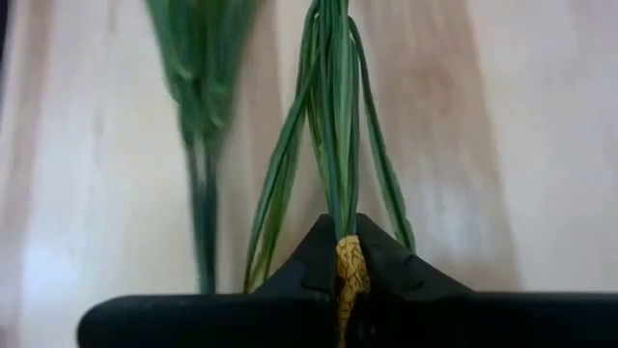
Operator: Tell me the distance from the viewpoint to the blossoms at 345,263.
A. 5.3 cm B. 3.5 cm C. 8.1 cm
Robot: C
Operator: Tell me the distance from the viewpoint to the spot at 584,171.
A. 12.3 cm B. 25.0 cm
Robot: A
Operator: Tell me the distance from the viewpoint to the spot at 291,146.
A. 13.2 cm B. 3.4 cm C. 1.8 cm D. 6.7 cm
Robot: A
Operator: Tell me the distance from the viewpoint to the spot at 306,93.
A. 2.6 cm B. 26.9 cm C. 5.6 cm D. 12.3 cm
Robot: D
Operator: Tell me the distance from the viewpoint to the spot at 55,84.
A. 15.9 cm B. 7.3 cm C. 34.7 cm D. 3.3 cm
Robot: A
